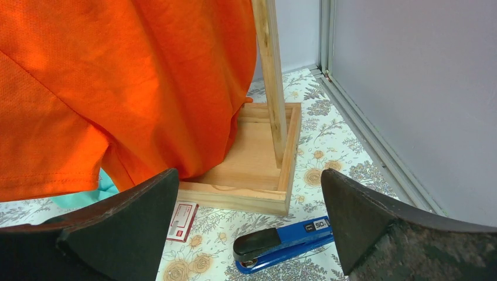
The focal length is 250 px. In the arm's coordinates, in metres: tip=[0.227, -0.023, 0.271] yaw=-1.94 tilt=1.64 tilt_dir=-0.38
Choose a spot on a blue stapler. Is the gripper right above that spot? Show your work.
Blue stapler: pixel (268, 246)
Spot straight below the gripper: below the picture
Error right in the picture: about -0.018 m
Error up in the picture: about 0.046 m
Picture right, in the arm's axes = (cos(yaw), sin(yaw)) = (cos(-1.94), sin(-1.94)) = (-0.361, -0.933)
Picture up, in the arm's axes = (-sin(yaw), cos(yaw)) = (0.933, -0.361)
Move = error right * picture right + error up * picture up = -0.018 * (-0.361, -0.933) + 0.046 * (0.933, -0.361) = (0.049, 0.000) m
Target = tip + move = (0.227, -0.023) + (0.049, 0.000) = (0.276, -0.023) m
Distance to move = sqrt(0.049^2 + 0.000^2) = 0.049 m
Lined up (within 0.02 m)? 0.049 >= 0.02, so no
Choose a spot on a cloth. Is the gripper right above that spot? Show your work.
Cloth: pixel (126, 71)
Spot straight below the gripper: below the picture
Error right in the picture: about -0.123 m
Error up in the picture: about 0.134 m
Picture right, in the arm's axes = (cos(yaw), sin(yaw)) = (cos(-1.94), sin(-1.94)) = (-0.361, -0.933)
Picture up, in the arm's axes = (-sin(yaw), cos(yaw)) = (0.933, -0.361)
Move = error right * picture right + error up * picture up = -0.123 * (-0.361, -0.933) + 0.134 * (0.933, -0.361) = (0.169, 0.066) m
Target = tip + move = (0.227, -0.023) + (0.169, 0.066) = (0.396, 0.043) m
Distance to move = sqrt(0.169^2 + 0.066^2) = 0.181 m
Lined up (within 0.02 m)? 0.181 >= 0.02, so no
